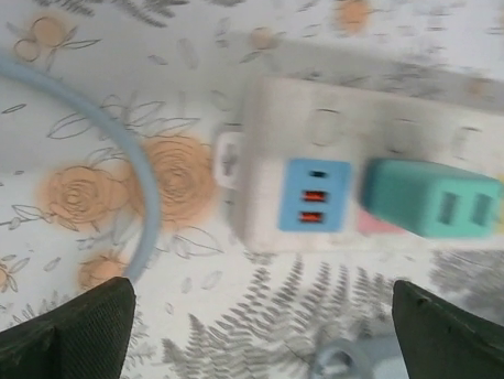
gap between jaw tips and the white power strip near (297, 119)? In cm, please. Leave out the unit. 7.9
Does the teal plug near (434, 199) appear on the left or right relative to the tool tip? right
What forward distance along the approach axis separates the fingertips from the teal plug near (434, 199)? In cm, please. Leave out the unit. 3.6
